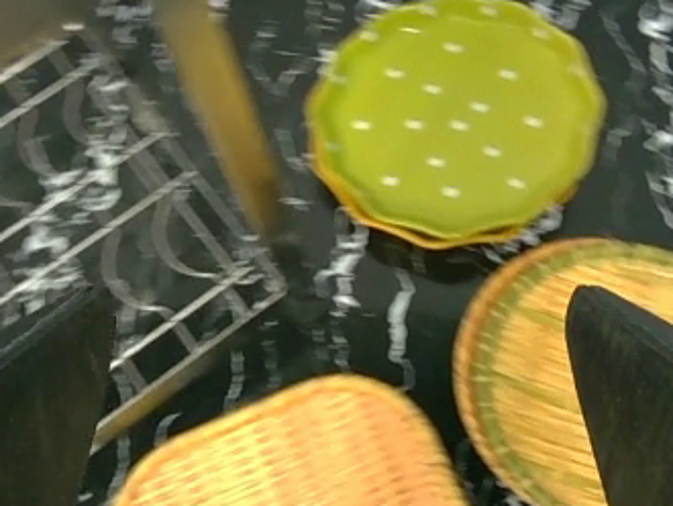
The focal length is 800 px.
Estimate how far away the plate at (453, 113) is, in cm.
56.1
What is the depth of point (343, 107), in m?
0.580
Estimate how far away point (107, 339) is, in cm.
14.9
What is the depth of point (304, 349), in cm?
52.8
